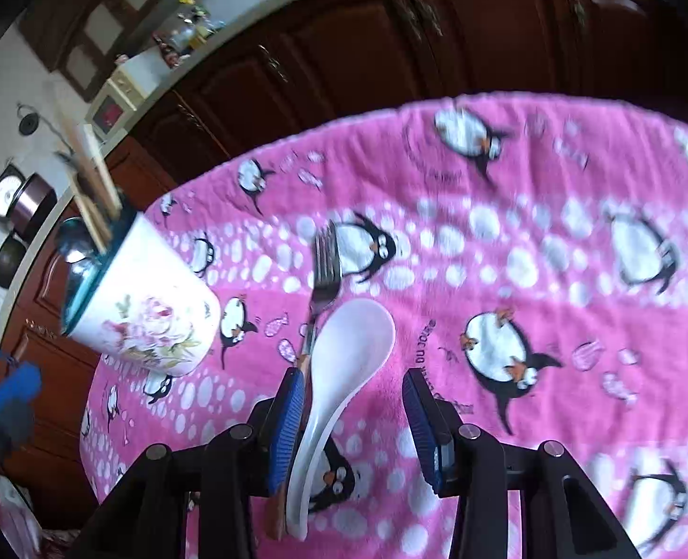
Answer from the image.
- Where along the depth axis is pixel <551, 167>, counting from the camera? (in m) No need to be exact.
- Maybe 0.14 m.
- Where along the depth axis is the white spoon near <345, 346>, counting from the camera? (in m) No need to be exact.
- Maybe 0.16 m.
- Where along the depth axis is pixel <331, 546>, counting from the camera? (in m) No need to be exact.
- Maybe 0.10 m.
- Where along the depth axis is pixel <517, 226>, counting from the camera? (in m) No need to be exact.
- Maybe 0.15 m.
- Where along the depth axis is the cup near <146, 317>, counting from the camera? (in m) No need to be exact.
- Maybe 0.17 m.
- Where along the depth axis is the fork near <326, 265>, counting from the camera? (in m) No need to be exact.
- Maybe 0.21 m.
